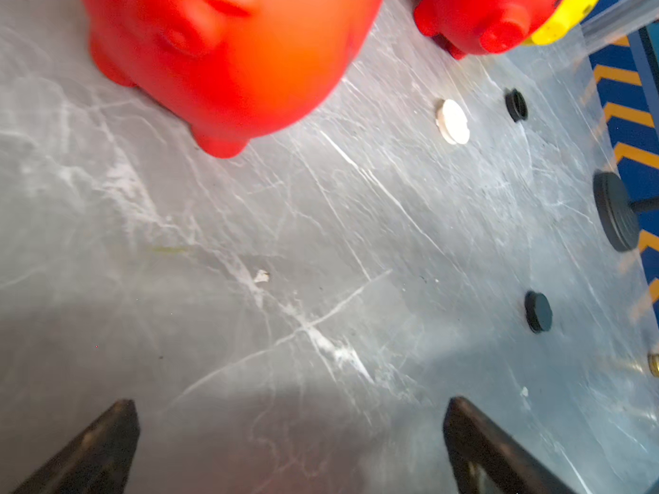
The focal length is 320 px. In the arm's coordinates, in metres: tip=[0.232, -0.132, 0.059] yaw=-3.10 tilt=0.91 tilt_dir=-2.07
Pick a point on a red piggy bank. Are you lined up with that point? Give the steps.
Red piggy bank: pixel (235, 35)
Going straight down, the gripper lands at: (232, 392)
Error right in the picture ≈ -0.033 m
Error up in the picture ≈ 0.093 m
Picture right, in the arm's axes = (cos(yaw), sin(yaw)) = (cos(-3.10), sin(-3.10)) = (-0.999, -0.042)
Picture up, in the arm's axes = (-sin(yaw), cos(yaw)) = (0.042, -0.999)
Move = error right · picture right + error up · picture up = -0.033 · (-0.999, -0.042) + 0.093 · (0.042, -0.999) = (0.037, -0.092) m
New position = tip + move = (0.232, -0.132) + (0.037, -0.092) = (0.269, -0.224) m
Length of the move = √(0.037² + (-0.092)²) = 0.099 m
Lined up (within 0.02 m)? 0.099 ≥ 0.02, so no
